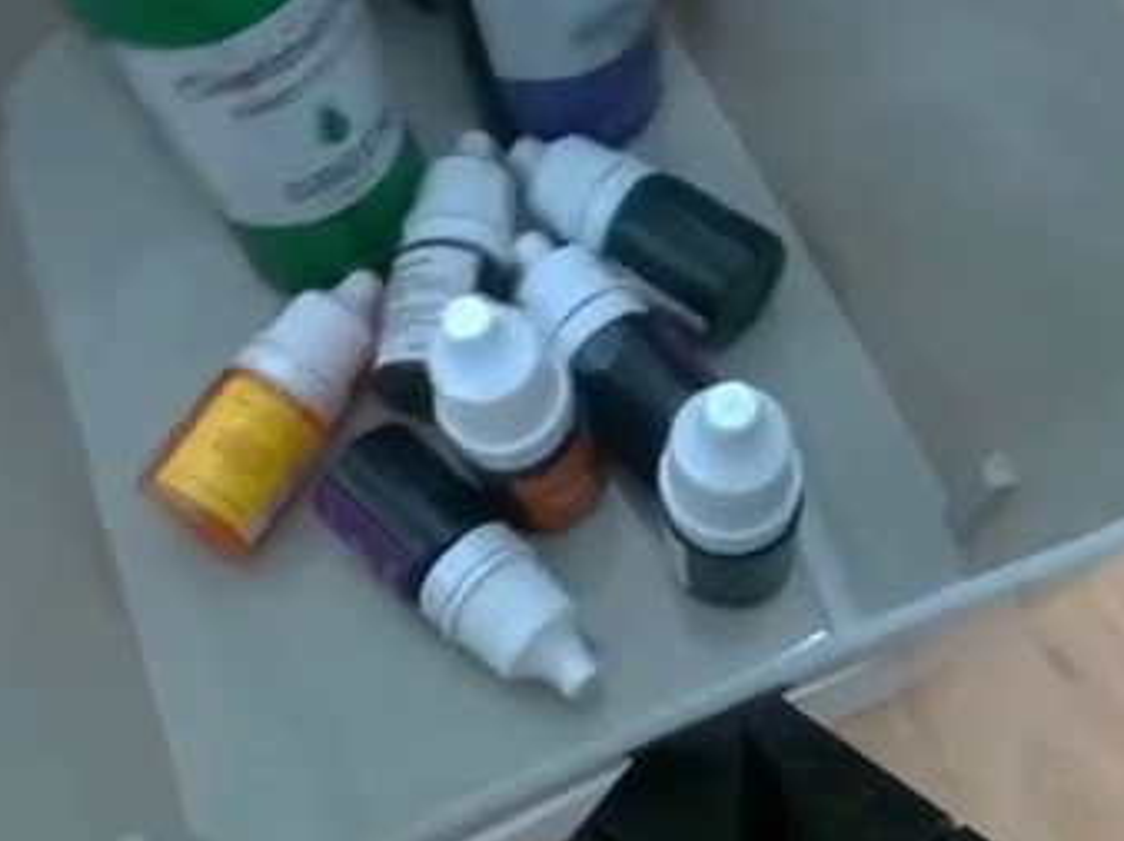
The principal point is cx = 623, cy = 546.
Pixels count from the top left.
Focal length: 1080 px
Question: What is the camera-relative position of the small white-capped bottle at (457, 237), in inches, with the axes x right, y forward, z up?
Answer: [-1.0, 6.6, 1.9]

